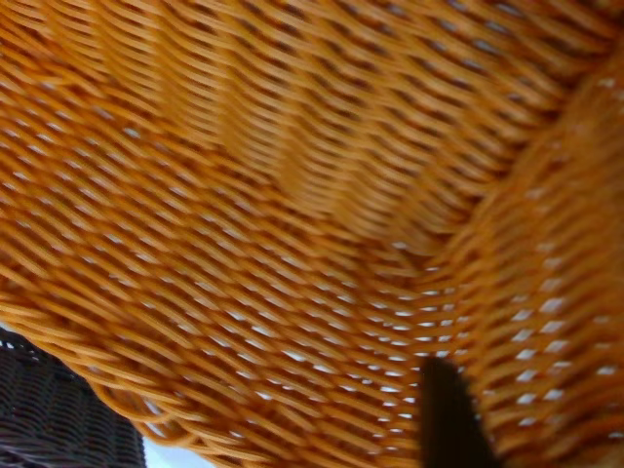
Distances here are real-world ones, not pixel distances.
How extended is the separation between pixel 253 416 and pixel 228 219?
0.074 metres

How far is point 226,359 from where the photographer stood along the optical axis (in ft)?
0.656

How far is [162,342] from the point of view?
0.198 meters

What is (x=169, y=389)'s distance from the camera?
7.44 inches

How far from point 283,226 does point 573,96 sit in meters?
0.110

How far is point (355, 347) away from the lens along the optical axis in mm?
211

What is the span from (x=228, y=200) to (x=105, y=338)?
0.223 feet

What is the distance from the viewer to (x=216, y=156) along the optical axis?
0.231 metres

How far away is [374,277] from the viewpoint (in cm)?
22.1

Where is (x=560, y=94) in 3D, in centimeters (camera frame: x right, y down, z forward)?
(6.7, -3.8, 15.8)

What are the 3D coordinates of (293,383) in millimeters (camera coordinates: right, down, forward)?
(-4, 49, 200)

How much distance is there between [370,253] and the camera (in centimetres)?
22.4

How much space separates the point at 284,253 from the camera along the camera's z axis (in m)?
0.222

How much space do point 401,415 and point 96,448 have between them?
255 millimetres

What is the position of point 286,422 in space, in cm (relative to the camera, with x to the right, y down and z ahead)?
(-0.7, 6.0, 19.4)

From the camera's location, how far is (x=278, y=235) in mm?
224

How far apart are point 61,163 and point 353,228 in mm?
113

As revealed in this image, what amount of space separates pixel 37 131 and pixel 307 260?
11.5 centimetres
